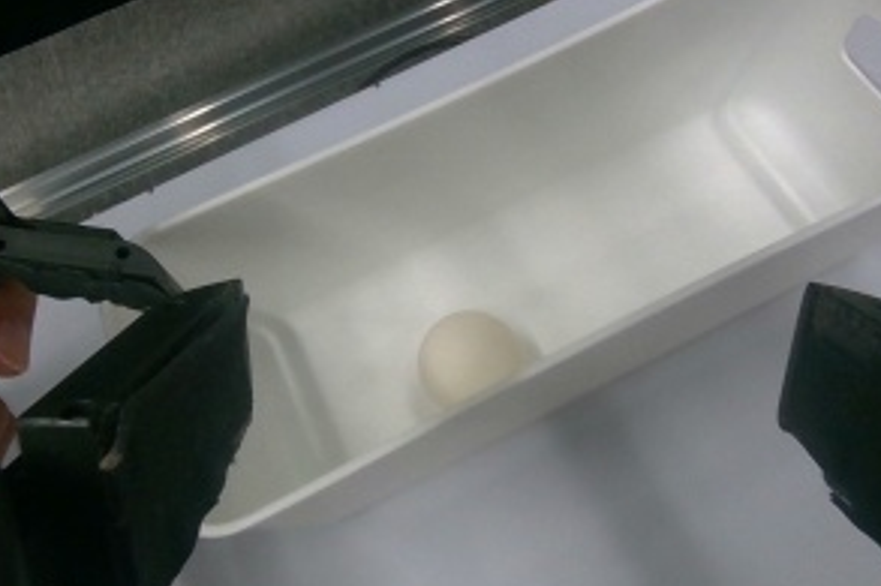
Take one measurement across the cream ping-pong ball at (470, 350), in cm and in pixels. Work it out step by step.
True size ≈ 4.1 cm
Endpoints: (418, 375), (514, 330)
Size in the image = √((514 − 418)² + (375 − 330)²) = 106 px
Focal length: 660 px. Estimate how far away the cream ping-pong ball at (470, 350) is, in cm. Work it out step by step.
Distance from the camera = focal length × true size / size in the image = 660 × 4.1 / 106 = 25.5 cm
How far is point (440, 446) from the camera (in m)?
0.206
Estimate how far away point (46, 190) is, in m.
1.221
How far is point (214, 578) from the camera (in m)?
0.258
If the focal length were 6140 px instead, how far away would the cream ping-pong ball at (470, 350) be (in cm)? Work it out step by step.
Distance from the camera = focal length × true size / size in the image = 6140 × 4.1 / 106 = 237.5 cm
